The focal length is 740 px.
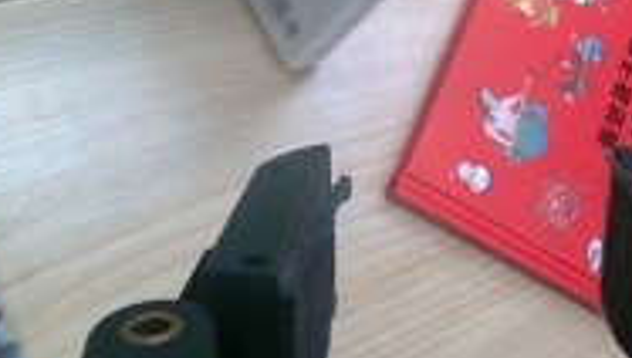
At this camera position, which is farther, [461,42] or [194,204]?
[461,42]

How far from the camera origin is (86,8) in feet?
0.798

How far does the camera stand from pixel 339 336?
0.810 ft

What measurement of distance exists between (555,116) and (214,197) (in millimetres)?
134

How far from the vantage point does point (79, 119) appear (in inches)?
9.28

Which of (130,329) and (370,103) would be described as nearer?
(130,329)

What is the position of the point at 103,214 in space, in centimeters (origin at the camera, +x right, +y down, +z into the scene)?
(-6.4, 1.1, 23.2)

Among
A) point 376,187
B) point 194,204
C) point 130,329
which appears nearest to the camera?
point 130,329

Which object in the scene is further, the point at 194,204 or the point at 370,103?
the point at 370,103

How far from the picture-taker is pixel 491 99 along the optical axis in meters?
0.271

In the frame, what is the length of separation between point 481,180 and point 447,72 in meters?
0.042

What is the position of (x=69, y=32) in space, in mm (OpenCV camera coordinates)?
(-76, -46, 240)

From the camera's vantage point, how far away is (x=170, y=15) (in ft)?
0.825

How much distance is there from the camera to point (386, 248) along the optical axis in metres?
0.258

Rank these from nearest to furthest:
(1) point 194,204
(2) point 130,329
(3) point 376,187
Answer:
(2) point 130,329, (1) point 194,204, (3) point 376,187

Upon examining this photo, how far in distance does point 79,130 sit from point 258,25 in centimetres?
7.0

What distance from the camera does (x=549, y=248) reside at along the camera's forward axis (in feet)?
0.874

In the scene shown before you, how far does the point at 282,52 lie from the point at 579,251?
0.436ft

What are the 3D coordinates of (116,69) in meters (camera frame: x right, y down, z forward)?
(-0.062, -0.035, 0.243)

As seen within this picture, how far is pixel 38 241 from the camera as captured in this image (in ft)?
0.740

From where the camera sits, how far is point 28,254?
224 millimetres

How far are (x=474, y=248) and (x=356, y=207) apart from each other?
0.049m

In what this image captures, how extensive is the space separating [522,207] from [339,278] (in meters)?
0.074
